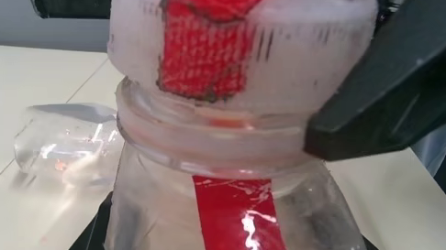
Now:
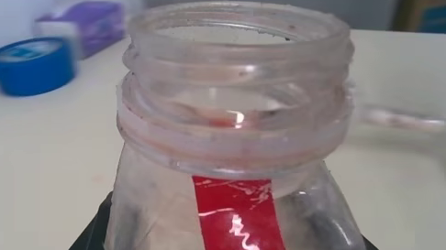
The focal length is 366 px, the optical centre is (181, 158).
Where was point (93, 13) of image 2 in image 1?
out of view
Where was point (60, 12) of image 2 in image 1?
out of view
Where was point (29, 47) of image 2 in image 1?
out of view
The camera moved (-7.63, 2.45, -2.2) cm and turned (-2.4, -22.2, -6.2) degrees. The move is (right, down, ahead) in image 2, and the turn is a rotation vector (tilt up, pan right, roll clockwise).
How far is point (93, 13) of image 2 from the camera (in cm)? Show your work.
Match in image 1: out of view, so can't triangulate
Estimated depth: about 61.9 cm
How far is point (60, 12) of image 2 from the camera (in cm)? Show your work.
Match in image 1: out of view, so can't triangulate
Estimated depth: about 60.1 cm
